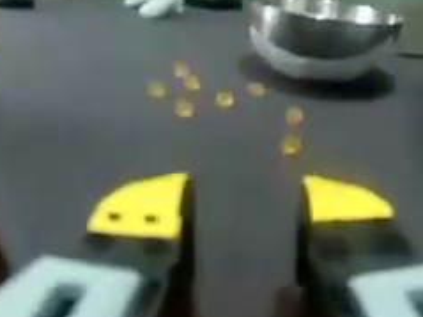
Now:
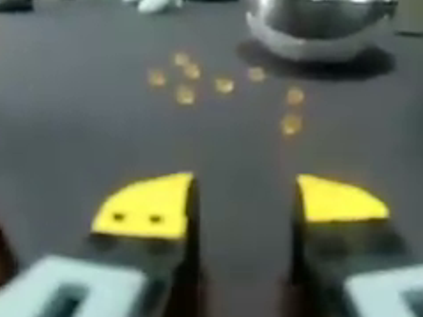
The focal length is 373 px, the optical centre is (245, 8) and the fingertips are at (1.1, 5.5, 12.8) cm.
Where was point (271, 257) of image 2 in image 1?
[269, 266]
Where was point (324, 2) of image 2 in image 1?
[328, 22]
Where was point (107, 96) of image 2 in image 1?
[106, 103]
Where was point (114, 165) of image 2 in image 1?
[111, 168]
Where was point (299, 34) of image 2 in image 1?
[302, 53]
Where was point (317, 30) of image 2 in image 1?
[320, 50]
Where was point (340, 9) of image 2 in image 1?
[344, 31]
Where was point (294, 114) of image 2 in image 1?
[294, 134]
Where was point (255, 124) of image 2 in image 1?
[255, 139]
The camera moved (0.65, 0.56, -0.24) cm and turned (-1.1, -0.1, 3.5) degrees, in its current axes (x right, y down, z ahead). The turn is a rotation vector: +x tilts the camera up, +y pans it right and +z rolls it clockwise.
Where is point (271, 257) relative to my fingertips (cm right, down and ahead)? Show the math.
In image 1: (269, 266)
Lens distortion: too large to triangulate
Depth by eye ≈ 14.6 cm
Right of the camera ≈ 1.2 cm
Down from the camera ≈ 11.7 cm
From the fingertips = (right, down, depth) - fingertips = (1.2, 11.7, 14.6) - (1.1, 5.5, 12.8) = (0.1, 6.2, 1.8) cm
If I closed now, would that point be between the fingertips? no
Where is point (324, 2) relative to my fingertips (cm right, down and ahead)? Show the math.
In image 1: (328, 22)
Lens distortion: small
Corrected for the turn = (328, 22) rotated by (1.1, 0.1, -3.5) degrees = (329, 10)
Parallax in y = 10 - 2 = 8 px, too small to triangulate
Depth by eye ≈ 36.2 cm
Right of the camera ≈ 7.9 cm
Down from the camera ≈ -0.6 cm
From the fingertips = (right, down, depth) - fingertips = (7.9, -0.6, 36.2) - (1.1, 5.5, 12.8) = (6.8, -6.1, 23.4) cm
If I closed now, would that point be between the fingertips? no
